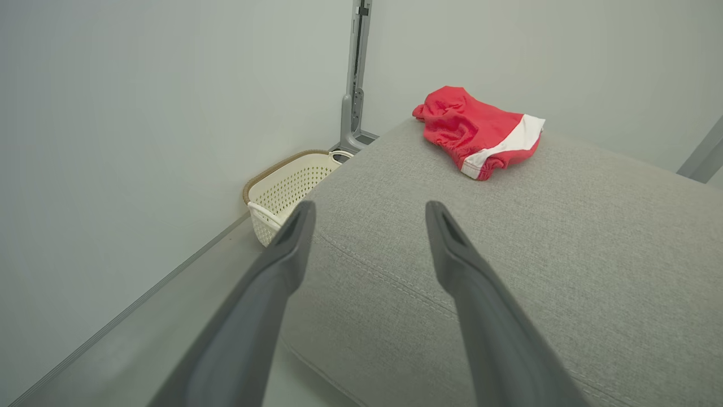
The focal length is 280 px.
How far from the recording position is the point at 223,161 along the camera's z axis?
1.789 feet

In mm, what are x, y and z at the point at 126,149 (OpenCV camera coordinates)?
(-332, -64, 380)

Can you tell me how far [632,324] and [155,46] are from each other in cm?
61.9

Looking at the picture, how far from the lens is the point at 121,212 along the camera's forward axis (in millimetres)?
401

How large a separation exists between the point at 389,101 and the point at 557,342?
91.0cm

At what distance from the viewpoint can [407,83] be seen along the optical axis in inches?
36.92

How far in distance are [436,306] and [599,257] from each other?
0.173m

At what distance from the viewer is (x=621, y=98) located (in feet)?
2.190

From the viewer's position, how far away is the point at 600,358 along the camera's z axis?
20.6 centimetres

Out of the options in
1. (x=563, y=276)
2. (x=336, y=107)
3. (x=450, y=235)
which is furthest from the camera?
(x=336, y=107)

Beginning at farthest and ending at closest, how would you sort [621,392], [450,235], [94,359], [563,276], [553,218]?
[94,359]
[553,218]
[563,276]
[621,392]
[450,235]

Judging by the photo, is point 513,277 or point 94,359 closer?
point 513,277

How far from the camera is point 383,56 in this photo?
934 millimetres

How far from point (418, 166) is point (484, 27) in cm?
62.7

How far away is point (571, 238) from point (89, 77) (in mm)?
577

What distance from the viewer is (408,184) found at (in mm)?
337

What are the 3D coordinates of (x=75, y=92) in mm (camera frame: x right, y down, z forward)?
(-337, -120, 307)

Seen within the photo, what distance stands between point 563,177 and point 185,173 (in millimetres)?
593

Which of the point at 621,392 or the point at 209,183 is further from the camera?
the point at 209,183

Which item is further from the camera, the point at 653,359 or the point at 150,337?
the point at 150,337

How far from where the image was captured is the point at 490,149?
331 millimetres

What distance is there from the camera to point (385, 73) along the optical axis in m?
0.958

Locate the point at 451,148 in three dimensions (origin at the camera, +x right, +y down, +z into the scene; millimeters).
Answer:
(121, -62, 367)
